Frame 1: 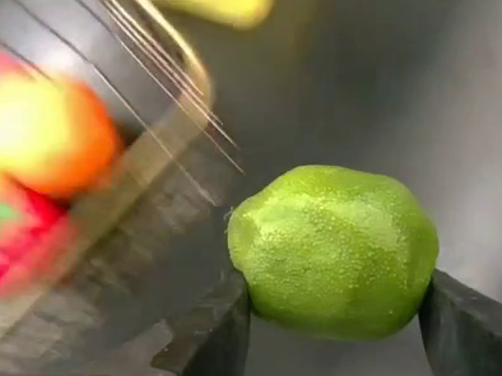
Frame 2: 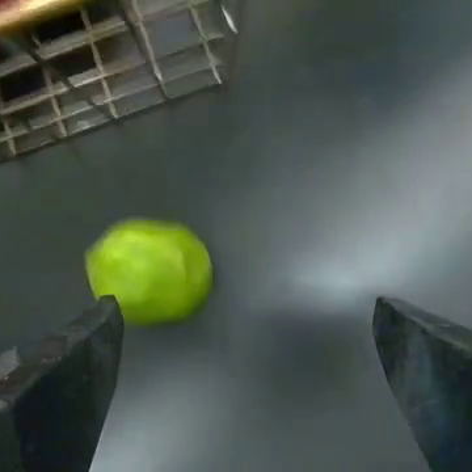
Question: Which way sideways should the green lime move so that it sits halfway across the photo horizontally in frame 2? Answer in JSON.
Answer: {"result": "right"}

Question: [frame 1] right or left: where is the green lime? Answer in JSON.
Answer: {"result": "right"}

